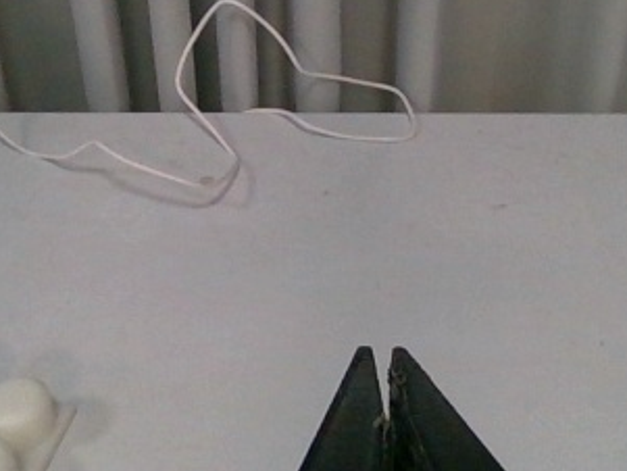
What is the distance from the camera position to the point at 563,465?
1.110 feet

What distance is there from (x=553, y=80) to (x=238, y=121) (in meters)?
0.246

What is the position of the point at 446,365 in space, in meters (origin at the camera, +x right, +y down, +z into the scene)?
(0.061, 0.059, 0.387)

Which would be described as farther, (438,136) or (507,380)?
(438,136)

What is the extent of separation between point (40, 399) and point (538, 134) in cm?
38.0

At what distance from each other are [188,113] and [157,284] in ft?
0.634

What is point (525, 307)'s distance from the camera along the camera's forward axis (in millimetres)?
421

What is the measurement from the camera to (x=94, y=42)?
1.973 ft

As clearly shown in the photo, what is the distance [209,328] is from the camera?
0.408 meters

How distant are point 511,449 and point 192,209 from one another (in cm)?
23.6

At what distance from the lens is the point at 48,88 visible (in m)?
0.646

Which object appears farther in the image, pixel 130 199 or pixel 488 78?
pixel 488 78

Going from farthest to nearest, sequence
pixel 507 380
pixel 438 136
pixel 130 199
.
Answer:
pixel 438 136
pixel 130 199
pixel 507 380

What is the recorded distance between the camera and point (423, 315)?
0.415 metres

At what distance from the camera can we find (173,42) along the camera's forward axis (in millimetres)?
584

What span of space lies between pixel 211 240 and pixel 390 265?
0.333 ft

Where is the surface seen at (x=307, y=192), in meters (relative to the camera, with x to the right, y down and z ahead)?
(-0.004, -0.027, 0.510)

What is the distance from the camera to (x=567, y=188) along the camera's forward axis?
512 mm

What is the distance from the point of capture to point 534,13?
608 millimetres

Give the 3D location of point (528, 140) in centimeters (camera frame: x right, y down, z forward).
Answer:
(14.5, -6.5, 56.3)

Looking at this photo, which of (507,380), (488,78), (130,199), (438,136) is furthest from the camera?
(488,78)

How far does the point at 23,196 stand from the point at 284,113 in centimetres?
18.9
